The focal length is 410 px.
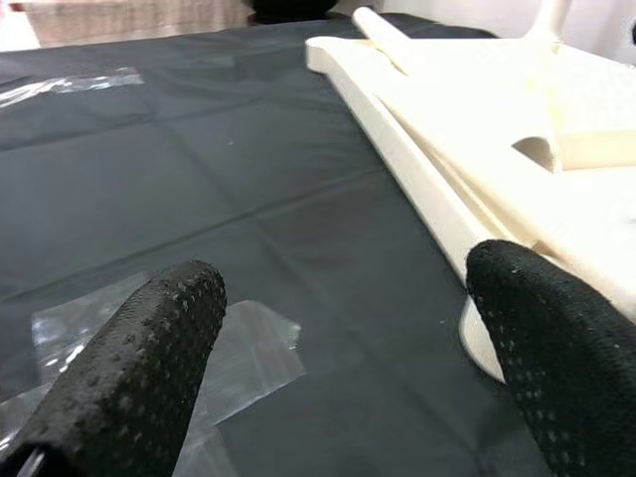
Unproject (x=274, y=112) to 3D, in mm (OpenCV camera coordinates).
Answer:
(-46, -124, 403)

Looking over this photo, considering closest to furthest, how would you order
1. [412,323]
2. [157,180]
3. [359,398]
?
1. [359,398]
2. [412,323]
3. [157,180]

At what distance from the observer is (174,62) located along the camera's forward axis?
0.511 m

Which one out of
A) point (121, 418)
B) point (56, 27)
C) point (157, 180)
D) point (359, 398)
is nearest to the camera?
point (121, 418)

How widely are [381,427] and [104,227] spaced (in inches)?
7.80

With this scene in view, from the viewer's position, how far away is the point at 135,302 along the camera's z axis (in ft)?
0.236

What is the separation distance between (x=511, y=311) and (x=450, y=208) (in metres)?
0.171

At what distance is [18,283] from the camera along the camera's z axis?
0.210m

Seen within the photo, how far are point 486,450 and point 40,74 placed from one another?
543mm

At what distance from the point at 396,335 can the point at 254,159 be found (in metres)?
0.192

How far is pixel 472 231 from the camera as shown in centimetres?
22.2

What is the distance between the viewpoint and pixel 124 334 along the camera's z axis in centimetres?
6.4

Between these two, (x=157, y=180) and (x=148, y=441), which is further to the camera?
(x=157, y=180)

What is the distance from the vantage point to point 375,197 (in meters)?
0.292

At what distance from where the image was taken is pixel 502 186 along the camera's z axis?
0.220m

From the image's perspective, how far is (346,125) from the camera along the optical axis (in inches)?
15.42

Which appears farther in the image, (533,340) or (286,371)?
(286,371)

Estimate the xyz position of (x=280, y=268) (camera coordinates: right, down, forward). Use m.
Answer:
(-0.023, 0.018, 0.230)

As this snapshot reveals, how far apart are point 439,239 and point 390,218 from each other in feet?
0.122

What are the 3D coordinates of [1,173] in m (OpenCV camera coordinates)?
(-0.231, -0.046, 0.291)

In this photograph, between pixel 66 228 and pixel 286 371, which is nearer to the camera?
pixel 286 371

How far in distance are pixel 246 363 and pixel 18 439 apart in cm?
13.3

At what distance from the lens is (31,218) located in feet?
0.824
